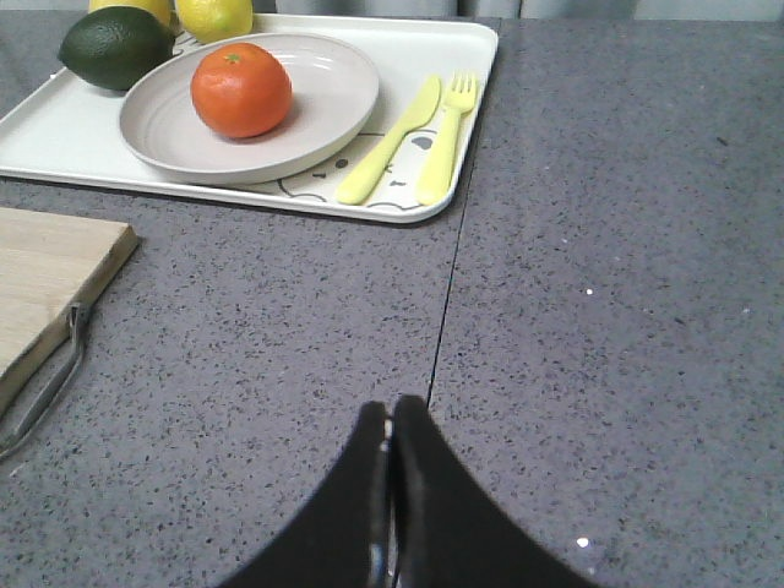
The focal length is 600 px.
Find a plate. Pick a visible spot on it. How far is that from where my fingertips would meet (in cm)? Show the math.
Where the fingertips would meet: pixel (403, 445), depth ≈ 11.7 cm
Plate: pixel (333, 76), depth ≈ 52.4 cm
Forward = object depth - fingertip depth = 52.4 - 11.7 = 40.7 cm
Right of the fingertips ≈ -5.0 cm
Down from the fingertips ≈ -20.8 cm
Total distance = sqrt(forward^2 + right^2 + down^2) = sqrt(40.7^2 + (-5.0)^2 + (-20.8)^2) = 46.0 cm
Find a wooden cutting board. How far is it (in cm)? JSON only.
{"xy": [61, 260], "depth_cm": 36.8}
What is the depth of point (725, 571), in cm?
24.0
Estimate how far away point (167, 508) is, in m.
0.273
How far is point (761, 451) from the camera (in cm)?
27.2
